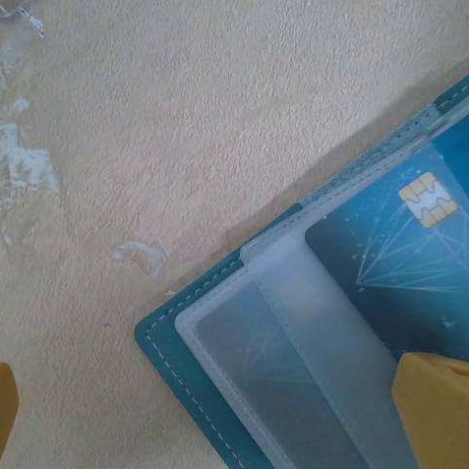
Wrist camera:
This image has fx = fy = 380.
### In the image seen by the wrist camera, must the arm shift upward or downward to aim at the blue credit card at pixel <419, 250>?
Up, in its own frame.

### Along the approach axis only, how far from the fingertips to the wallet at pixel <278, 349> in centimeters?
That'd be 0.7 centimeters.

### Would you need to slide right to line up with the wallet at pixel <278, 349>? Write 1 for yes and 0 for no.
1

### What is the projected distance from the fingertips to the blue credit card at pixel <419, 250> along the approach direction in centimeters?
About 1.5 centimeters, forward only.

